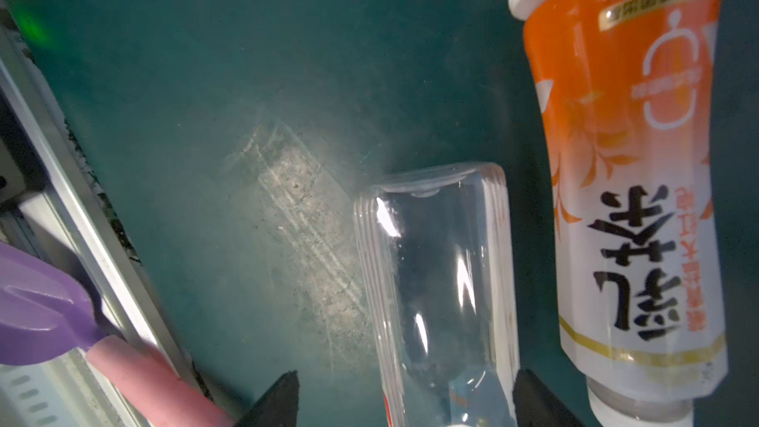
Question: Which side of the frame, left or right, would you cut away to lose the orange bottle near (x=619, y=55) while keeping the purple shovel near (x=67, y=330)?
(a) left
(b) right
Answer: (b)

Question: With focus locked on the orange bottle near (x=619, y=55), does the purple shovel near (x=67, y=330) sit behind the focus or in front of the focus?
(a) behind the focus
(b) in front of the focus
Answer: (a)

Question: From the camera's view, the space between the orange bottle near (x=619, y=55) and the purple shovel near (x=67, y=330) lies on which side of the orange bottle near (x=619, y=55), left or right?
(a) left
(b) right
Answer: (a)

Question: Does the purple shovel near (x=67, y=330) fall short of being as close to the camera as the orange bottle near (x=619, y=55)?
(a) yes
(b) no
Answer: (a)

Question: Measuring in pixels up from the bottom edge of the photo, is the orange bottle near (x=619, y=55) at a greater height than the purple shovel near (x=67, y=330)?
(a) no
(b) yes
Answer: (b)

